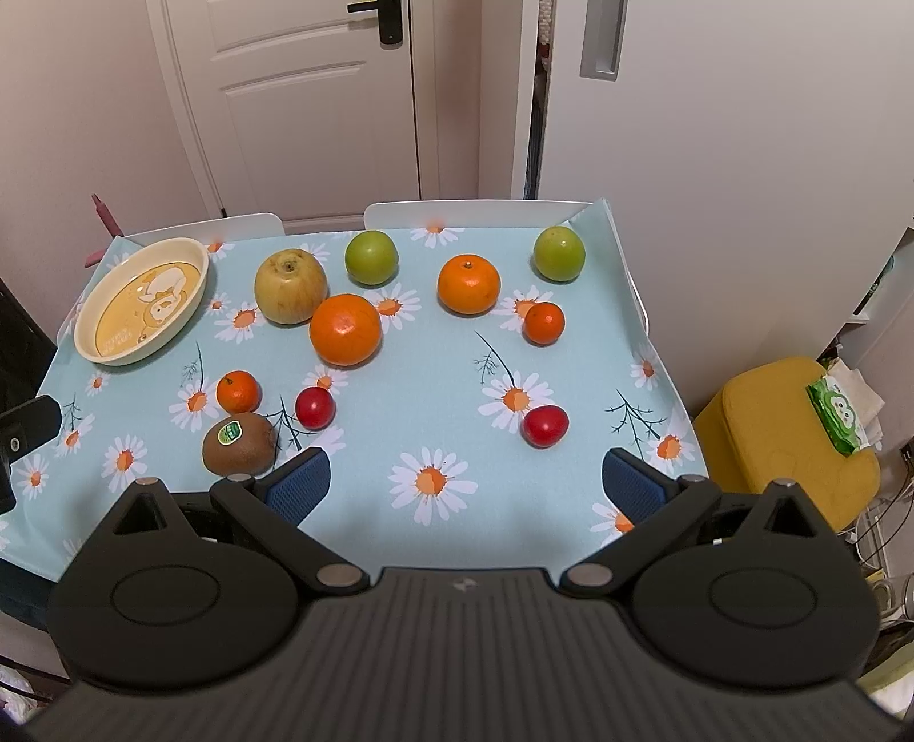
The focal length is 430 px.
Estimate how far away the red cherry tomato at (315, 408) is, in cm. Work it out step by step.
Physical span ≈ 3.3 cm
Endpoints: (315, 386), (315, 430)
Apparent span = 430 - 386 = 44 px
Distance = focal length × physical span / apparent span = 430 × 3.3 / 44 = 32.2 cm
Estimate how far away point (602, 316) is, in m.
0.397
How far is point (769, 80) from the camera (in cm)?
35.9
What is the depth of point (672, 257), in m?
0.610
